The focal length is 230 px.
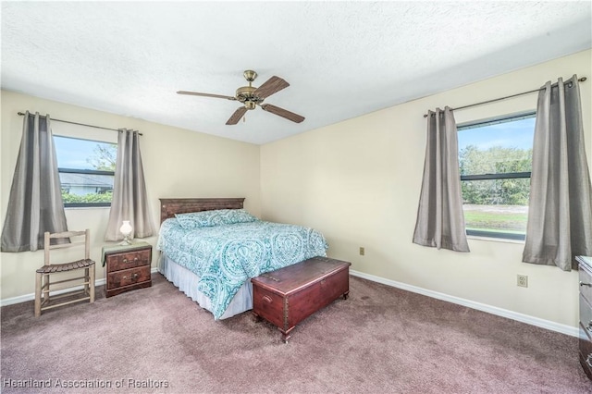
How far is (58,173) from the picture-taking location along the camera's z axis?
2.92 metres

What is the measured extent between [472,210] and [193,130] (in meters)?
4.54

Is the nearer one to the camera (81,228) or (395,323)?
(395,323)

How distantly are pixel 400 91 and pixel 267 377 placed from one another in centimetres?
318

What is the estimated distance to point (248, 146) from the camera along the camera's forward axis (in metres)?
5.15

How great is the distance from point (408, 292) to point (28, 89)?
5.27 m

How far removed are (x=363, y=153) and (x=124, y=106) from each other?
3524 mm

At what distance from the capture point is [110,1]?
1.45 metres

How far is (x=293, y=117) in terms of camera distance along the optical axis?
2.61m

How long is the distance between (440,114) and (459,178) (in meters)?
0.82

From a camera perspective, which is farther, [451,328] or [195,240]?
[195,240]

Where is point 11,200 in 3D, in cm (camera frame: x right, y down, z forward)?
(-335, 4, 265)

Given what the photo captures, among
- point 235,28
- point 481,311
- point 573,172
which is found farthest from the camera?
point 481,311

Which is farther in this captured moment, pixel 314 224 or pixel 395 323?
pixel 314 224

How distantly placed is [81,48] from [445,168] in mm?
3773

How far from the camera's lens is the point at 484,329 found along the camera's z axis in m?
2.16

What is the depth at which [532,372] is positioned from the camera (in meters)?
1.63

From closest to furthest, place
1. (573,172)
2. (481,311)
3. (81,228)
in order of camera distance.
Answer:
(573,172) → (481,311) → (81,228)

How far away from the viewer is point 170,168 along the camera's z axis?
399 centimetres

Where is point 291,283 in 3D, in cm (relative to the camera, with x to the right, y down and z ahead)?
(-4, 83, 216)

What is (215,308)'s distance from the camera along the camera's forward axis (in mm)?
2236

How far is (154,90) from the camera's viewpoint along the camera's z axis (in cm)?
265

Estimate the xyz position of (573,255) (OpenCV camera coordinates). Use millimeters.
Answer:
(2476, 523, 2008)
